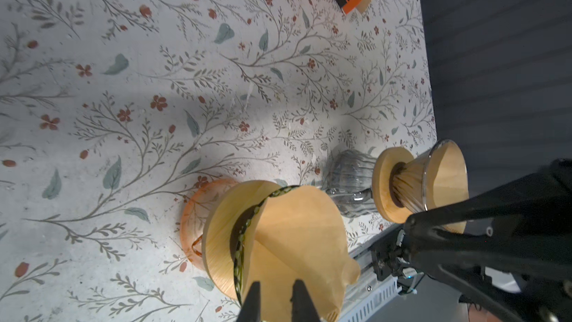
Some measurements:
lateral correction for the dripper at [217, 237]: Left.
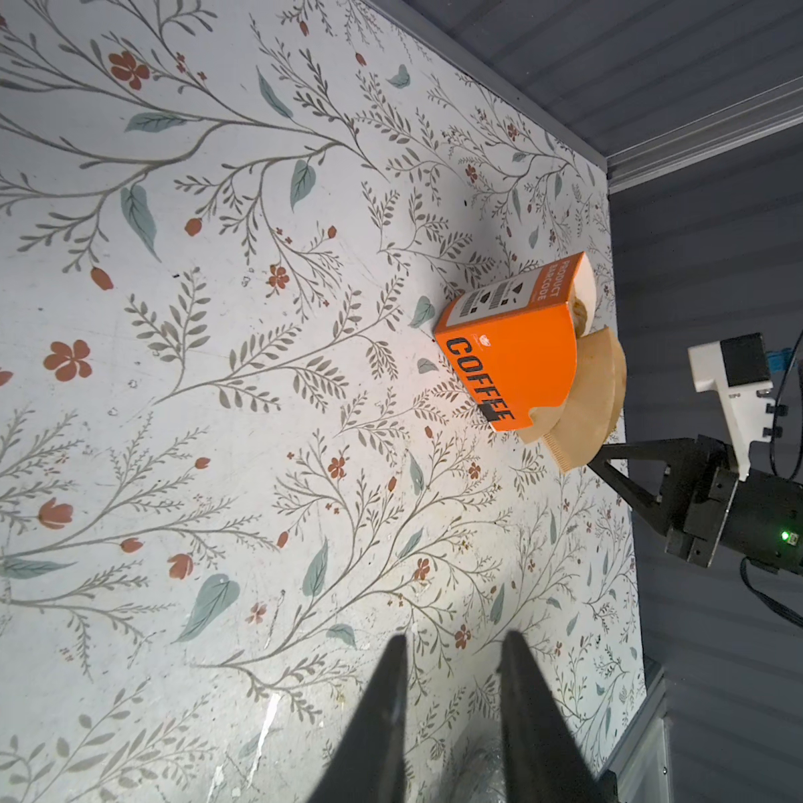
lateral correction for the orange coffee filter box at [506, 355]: Right.
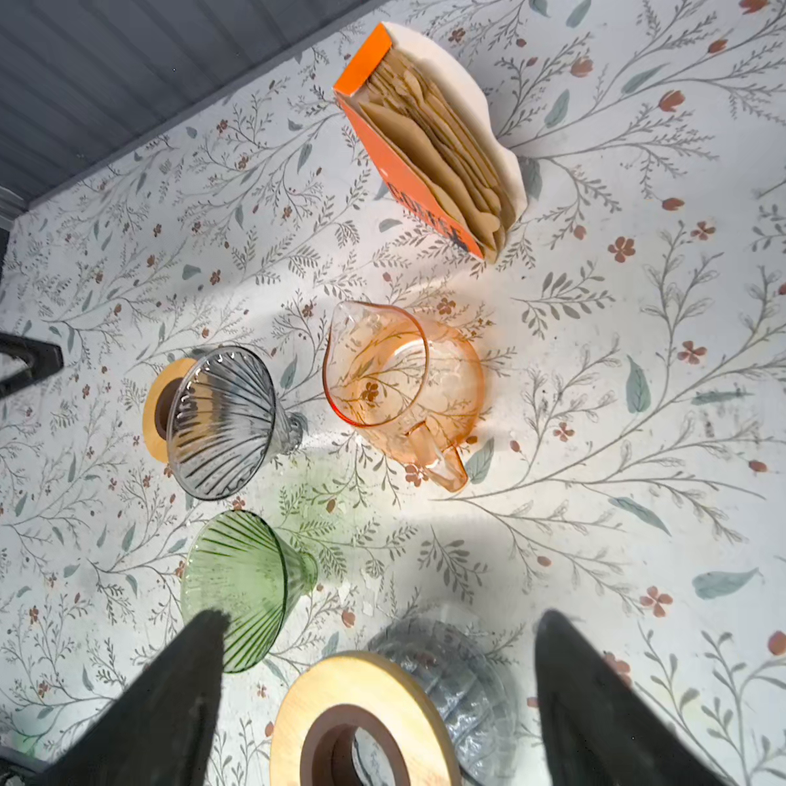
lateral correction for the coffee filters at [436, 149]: Right.
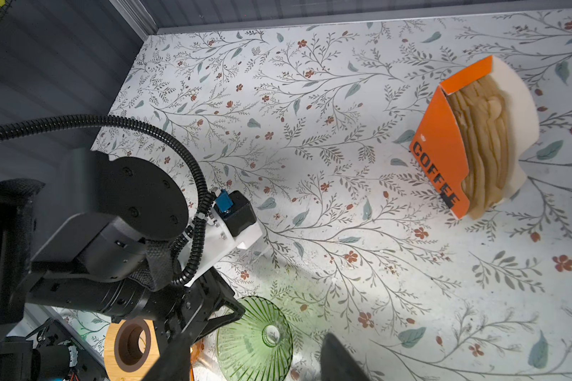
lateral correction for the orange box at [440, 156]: Right.
